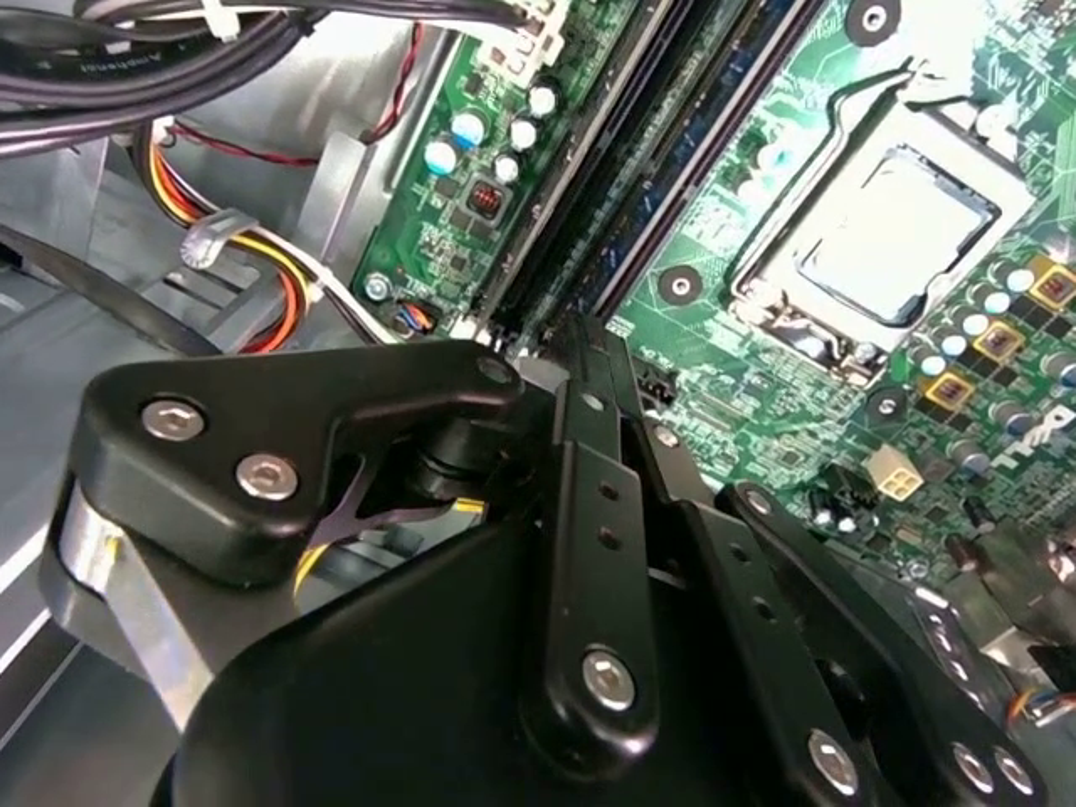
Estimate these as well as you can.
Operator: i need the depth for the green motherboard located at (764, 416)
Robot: ~205 millimetres
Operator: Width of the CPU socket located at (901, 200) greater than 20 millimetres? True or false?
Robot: true
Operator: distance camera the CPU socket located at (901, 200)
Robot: ~164 millimetres
